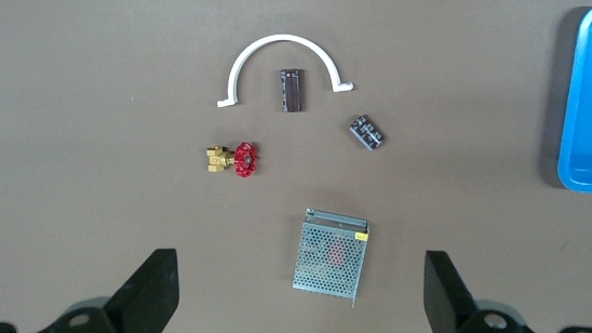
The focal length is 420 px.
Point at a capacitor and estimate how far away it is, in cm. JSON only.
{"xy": [292, 91], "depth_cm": 60.4}
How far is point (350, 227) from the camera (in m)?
0.64
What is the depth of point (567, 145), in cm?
58.4
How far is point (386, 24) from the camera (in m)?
0.60
